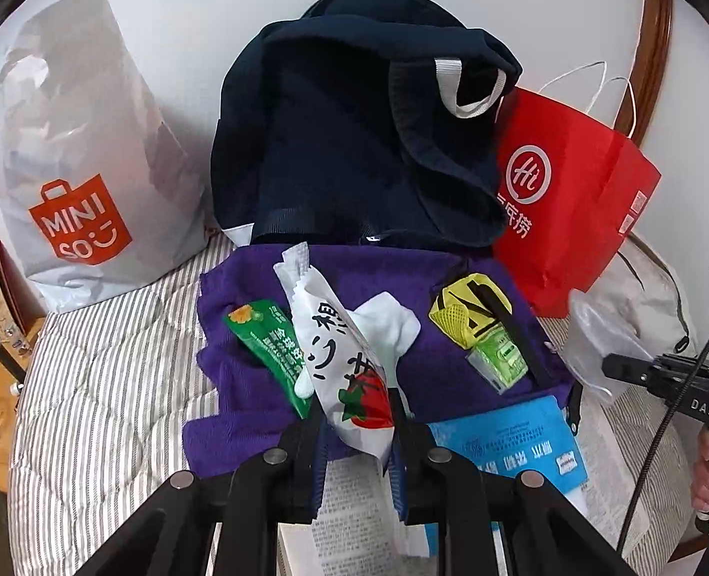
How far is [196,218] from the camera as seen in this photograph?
1.067ft

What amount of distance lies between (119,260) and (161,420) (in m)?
0.160

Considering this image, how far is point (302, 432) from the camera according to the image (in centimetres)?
8.6

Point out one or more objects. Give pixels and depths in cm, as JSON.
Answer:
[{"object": "blue packet", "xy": [520, 442], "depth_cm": 17.4}, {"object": "purple towel", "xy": [440, 377], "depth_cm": 27.3}, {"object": "white snack packet", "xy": [333, 342], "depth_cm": 10.5}, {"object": "green packet", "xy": [270, 352], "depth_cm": 22.6}, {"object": "red paper bag", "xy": [570, 192], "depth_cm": 28.3}, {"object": "navy tote bag", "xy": [360, 137], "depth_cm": 34.5}]

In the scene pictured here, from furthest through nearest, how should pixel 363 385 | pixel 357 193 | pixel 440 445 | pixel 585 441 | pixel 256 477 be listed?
pixel 357 193 → pixel 585 441 → pixel 440 445 → pixel 363 385 → pixel 256 477

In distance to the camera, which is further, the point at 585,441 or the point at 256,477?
the point at 585,441

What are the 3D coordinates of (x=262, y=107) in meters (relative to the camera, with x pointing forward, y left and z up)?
(0.301, 0.105, 0.212)

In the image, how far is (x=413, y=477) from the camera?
68 mm

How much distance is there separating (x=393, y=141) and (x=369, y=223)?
0.115m

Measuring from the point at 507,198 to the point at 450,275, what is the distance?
16.5 cm

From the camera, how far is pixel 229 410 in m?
0.181

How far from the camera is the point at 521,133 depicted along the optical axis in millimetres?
346

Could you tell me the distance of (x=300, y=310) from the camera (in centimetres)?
13.4

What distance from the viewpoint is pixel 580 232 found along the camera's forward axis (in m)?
0.285

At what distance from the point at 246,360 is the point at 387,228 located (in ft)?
0.757

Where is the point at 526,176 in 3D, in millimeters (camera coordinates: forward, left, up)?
(348, -229, 155)

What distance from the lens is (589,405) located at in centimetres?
27.6

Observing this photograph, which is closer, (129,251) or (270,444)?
(270,444)
